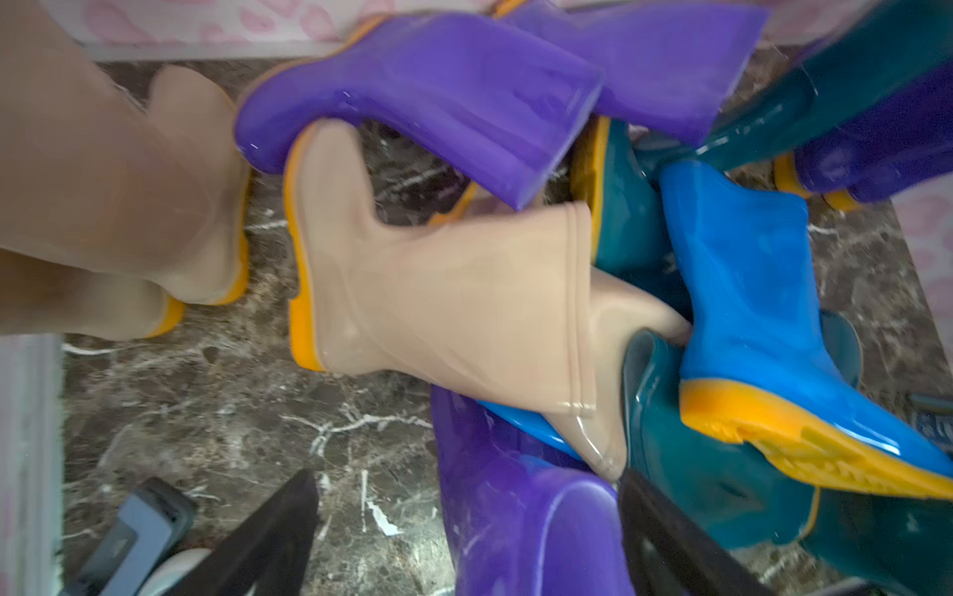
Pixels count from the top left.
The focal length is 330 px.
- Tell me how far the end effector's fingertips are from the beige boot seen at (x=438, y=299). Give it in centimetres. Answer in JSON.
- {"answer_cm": 19.3}
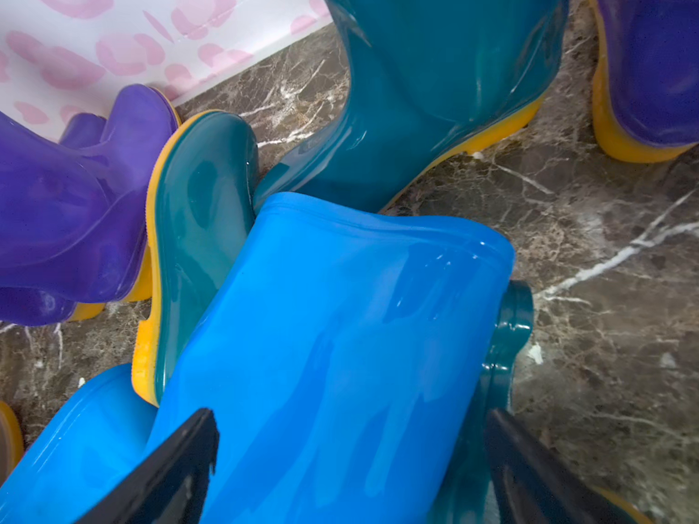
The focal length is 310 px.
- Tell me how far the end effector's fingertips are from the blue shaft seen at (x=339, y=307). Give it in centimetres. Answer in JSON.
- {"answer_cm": 6.4}
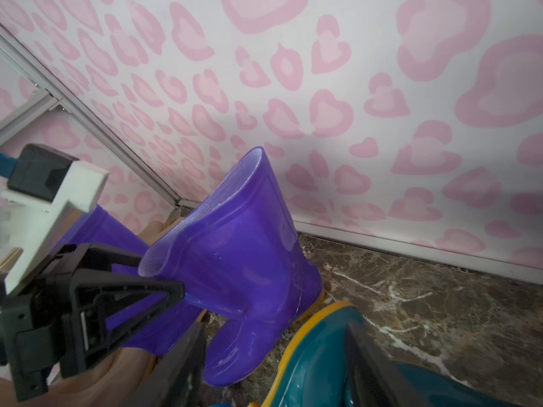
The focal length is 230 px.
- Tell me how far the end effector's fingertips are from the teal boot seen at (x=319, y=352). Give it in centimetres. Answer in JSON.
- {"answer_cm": 22.7}
